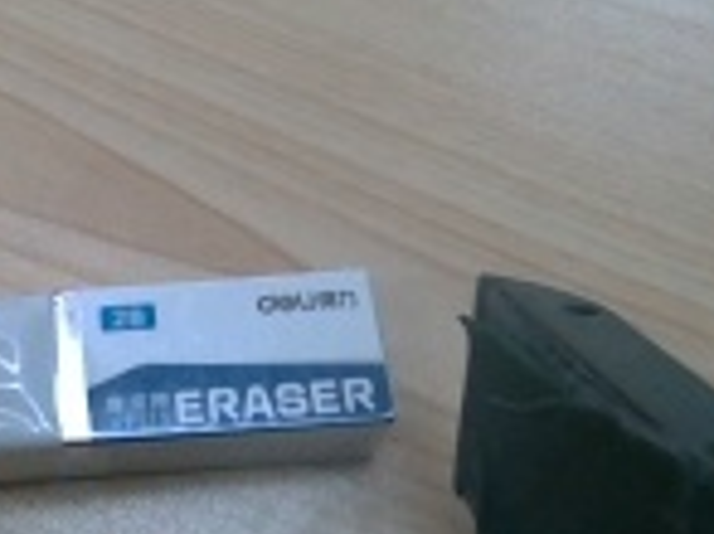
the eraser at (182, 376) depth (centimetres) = 10.5
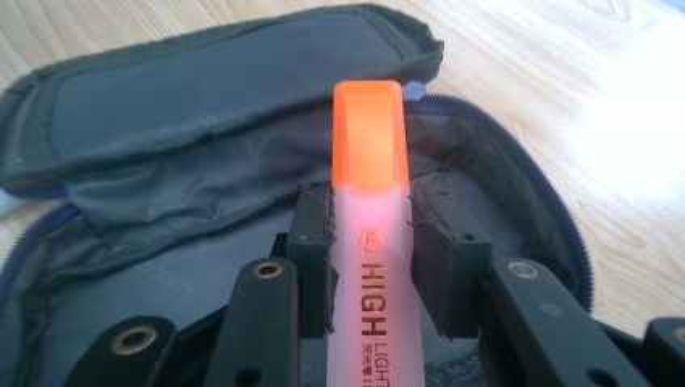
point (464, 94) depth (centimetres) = 21.9
